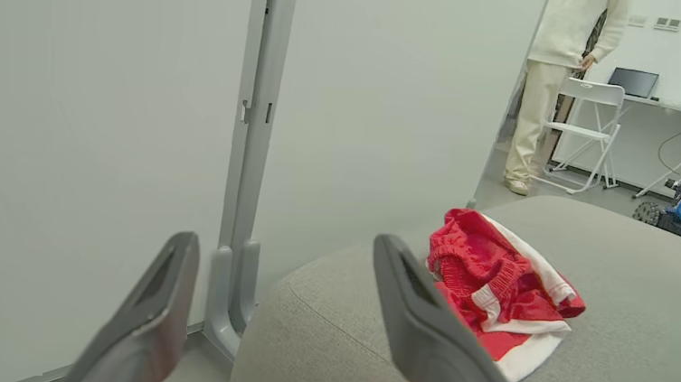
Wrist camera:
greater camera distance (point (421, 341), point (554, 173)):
point (554, 173)
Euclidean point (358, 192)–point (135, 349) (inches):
37.9
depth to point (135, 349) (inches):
2.7
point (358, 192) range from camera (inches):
40.5
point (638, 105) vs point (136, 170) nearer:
point (136, 170)
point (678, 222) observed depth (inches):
90.4
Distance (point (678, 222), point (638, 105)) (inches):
62.5
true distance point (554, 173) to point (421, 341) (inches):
155.4
